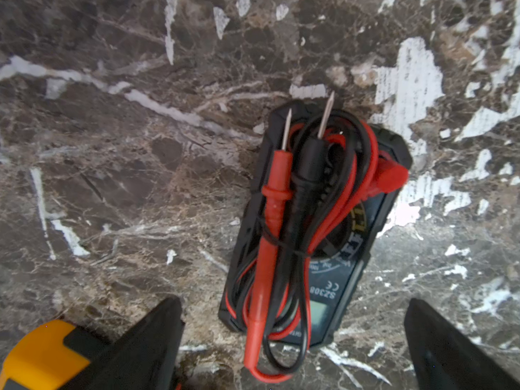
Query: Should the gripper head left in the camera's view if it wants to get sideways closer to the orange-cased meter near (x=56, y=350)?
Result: Yes.
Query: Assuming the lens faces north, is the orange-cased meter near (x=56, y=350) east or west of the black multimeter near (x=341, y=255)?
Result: West.
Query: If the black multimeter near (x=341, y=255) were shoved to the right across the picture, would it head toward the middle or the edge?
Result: The edge.
